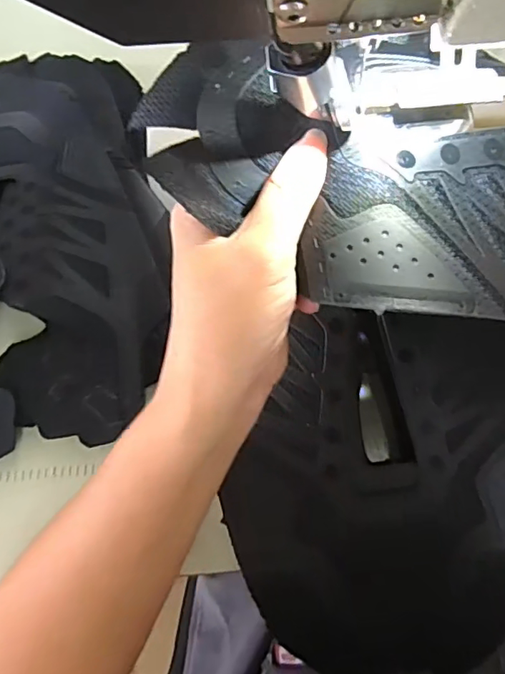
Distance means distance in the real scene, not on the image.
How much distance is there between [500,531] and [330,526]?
9.1cm

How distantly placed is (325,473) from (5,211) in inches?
11.44

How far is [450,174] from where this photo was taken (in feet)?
0.636

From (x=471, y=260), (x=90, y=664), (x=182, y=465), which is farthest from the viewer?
(x=90, y=664)

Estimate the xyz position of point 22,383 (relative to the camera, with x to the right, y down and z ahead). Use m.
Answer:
(-0.147, 0.026, 0.372)

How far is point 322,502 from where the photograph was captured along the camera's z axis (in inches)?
11.34

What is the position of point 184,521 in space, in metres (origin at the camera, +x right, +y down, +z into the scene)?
(-0.028, 0.079, 0.253)

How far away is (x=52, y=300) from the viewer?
373 millimetres

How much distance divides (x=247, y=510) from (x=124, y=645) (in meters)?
0.081

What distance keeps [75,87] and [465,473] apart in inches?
16.07

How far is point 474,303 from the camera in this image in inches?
7.05

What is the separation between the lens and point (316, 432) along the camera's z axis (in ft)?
0.968

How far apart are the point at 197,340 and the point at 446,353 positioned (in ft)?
0.497

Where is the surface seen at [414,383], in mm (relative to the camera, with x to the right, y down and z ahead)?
(91, 25, 288)

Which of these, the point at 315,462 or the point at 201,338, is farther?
the point at 315,462

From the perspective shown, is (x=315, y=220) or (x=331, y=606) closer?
(x=315, y=220)

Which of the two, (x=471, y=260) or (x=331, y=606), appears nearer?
(x=471, y=260)

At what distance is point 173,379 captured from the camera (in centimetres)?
21.0

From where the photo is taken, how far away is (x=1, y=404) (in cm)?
37.2

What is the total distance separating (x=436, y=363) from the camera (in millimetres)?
284

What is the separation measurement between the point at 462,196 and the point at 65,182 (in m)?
0.303

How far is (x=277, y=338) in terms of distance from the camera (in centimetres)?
20.0

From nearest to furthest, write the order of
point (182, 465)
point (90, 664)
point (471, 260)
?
point (471, 260) → point (182, 465) → point (90, 664)
